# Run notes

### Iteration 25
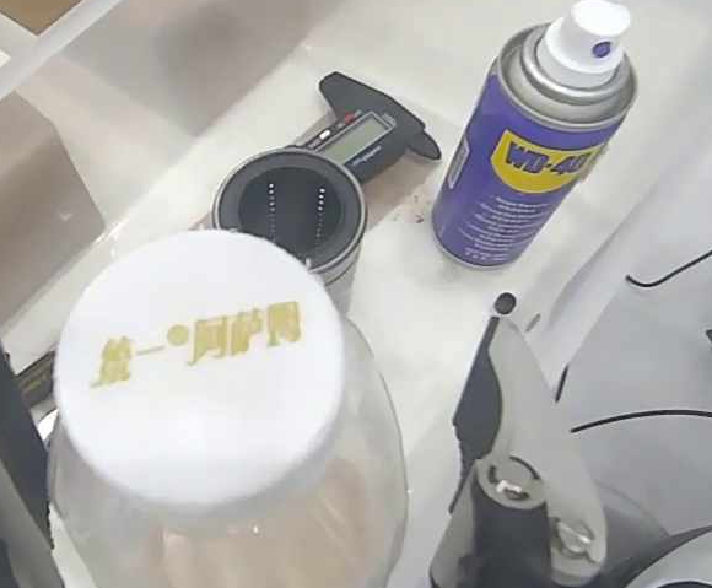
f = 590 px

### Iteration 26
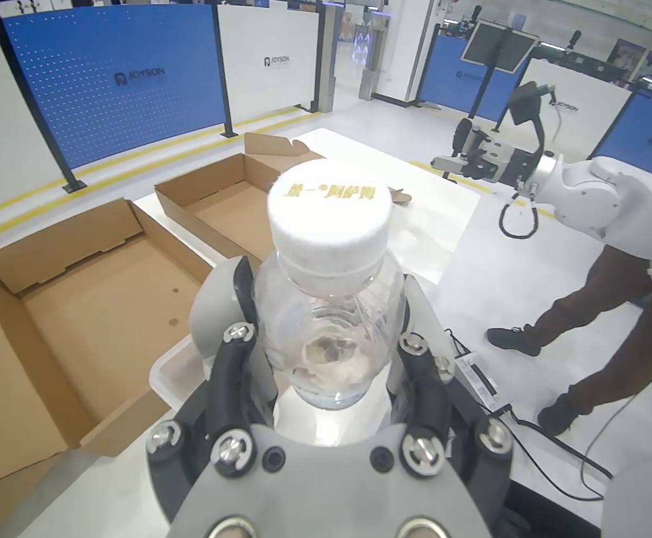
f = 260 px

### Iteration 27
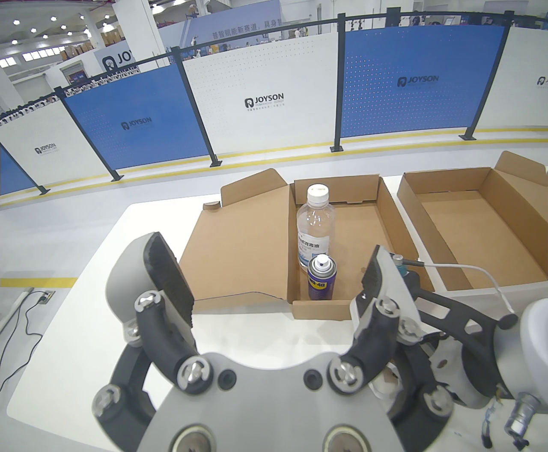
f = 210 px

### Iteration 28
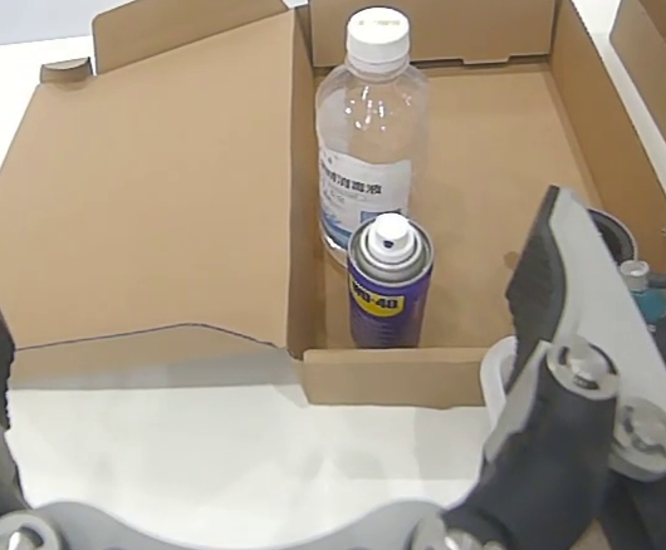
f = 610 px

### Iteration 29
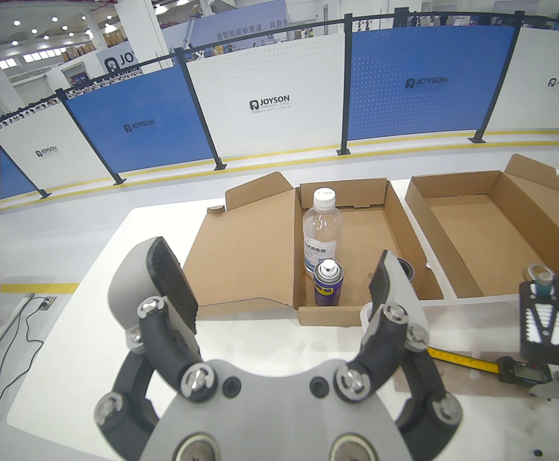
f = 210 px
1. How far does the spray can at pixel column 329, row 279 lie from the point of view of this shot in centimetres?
29.7 cm.
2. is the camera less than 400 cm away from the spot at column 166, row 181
Yes.
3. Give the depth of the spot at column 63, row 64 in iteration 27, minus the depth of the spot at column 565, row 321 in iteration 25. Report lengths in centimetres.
195.4 cm.
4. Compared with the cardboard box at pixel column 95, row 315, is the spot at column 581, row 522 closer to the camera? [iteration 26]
No.
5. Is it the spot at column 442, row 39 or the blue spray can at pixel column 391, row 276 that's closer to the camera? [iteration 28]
The blue spray can at pixel column 391, row 276.
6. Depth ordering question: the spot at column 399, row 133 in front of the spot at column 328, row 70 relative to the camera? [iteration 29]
No.
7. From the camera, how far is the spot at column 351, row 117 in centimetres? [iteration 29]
212.6 cm.
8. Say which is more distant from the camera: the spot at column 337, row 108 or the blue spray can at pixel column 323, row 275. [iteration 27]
The spot at column 337, row 108.
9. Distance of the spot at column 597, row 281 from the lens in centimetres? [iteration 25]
16.8 cm.
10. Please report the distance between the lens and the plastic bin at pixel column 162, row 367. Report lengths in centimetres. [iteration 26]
22.6 cm.
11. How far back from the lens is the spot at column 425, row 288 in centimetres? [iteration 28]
33.3 cm.
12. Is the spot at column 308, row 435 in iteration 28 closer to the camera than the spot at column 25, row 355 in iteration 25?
No.
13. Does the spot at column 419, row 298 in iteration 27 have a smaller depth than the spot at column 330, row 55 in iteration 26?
Yes.
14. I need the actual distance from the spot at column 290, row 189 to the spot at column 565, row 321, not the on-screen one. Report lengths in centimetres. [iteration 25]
9.6 cm.
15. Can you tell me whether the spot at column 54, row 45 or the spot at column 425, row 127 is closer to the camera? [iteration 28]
The spot at column 425, row 127.
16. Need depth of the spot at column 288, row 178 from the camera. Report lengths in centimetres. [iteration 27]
206.1 cm.
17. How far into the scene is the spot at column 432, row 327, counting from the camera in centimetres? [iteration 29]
31.7 cm.
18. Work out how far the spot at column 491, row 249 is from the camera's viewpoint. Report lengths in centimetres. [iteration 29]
38.7 cm.
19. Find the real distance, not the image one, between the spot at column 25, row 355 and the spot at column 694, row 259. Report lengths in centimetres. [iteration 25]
115.9 cm.
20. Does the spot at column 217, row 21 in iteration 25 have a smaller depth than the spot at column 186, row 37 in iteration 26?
Yes.
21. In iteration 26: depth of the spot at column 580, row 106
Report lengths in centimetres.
282.9 cm.
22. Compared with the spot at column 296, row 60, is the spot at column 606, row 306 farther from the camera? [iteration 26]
No.
